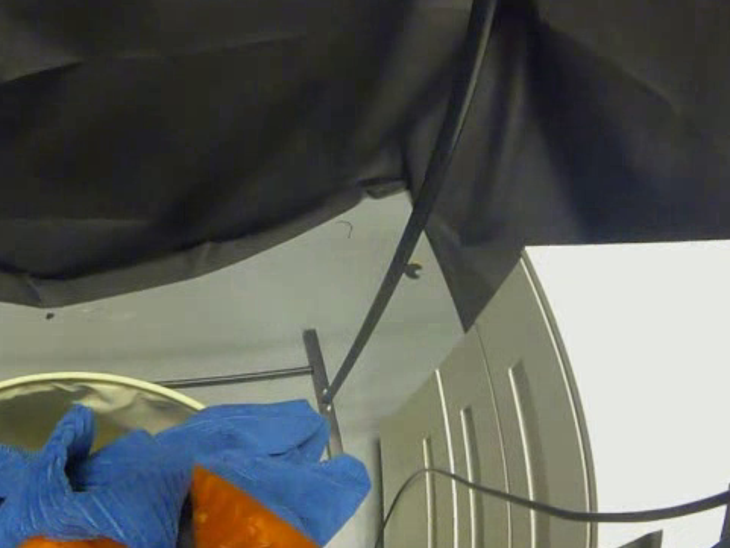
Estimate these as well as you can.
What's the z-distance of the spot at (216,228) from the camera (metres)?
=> Approx. 1.065 m.
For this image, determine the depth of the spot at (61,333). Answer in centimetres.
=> Approx. 80.7 cm.
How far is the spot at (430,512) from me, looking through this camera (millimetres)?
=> Approx. 547 mm.
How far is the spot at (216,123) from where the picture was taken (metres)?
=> Approx. 0.874 m.
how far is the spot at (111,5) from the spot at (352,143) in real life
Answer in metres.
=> Approx. 0.650 m.
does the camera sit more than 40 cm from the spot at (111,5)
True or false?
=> True.
